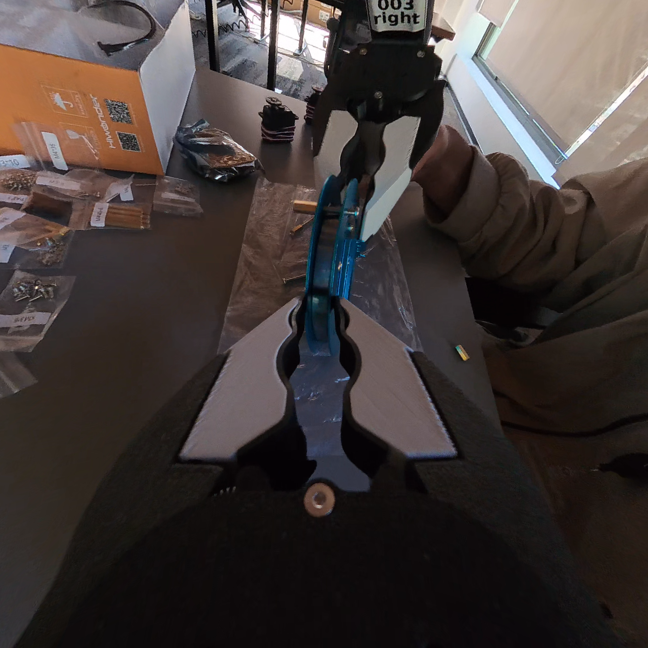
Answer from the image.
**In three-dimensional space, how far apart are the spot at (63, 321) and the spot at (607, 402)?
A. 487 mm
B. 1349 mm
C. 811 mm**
A

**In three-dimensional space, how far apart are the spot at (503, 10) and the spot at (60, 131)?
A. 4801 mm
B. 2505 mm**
A

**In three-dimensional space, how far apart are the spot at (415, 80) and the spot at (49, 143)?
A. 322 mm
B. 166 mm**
A

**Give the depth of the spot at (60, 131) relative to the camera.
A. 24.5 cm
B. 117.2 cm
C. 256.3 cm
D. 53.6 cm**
A

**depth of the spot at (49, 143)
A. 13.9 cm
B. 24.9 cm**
B

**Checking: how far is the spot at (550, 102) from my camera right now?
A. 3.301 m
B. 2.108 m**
B

